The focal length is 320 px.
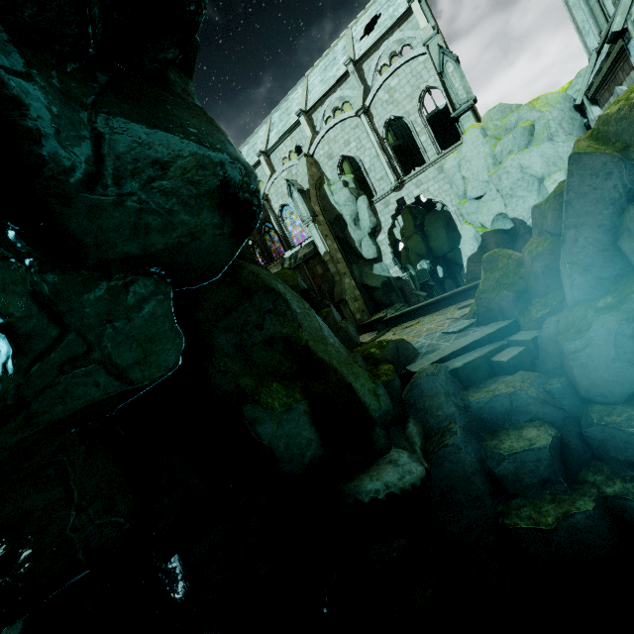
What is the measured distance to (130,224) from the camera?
467cm

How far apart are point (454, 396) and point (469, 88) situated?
56.5ft

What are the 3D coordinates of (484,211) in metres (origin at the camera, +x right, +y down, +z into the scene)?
(9.07, -5.70, 17.12)

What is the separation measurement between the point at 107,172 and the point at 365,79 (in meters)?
29.7

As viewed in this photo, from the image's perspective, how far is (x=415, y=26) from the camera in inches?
949

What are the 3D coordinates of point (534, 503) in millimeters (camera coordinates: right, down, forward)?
(4756, 4084, 6934)

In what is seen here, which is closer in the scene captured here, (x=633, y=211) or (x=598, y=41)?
(x=633, y=211)

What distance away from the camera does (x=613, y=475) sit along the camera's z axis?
6.71 metres

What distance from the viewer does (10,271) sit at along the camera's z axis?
3617 mm

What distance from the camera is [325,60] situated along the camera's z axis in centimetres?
3212

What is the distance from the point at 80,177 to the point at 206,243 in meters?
2.09

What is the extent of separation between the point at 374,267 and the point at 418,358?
16.8 meters

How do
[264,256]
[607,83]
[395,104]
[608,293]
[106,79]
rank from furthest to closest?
[264,256], [395,104], [607,83], [608,293], [106,79]

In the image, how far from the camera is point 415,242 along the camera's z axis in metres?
37.4

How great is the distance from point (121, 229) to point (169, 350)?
208cm

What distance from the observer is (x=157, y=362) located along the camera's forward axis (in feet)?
17.2

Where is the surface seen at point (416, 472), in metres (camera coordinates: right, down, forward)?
(2.10, 3.26, 6.67)

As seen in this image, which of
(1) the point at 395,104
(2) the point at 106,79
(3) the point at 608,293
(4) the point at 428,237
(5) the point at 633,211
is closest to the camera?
(2) the point at 106,79

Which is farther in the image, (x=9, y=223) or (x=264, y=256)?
(x=264, y=256)

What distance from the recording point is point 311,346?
7.70 m

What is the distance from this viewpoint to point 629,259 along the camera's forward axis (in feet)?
21.5

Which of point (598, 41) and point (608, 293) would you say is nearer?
point (608, 293)

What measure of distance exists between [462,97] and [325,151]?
40.5 ft
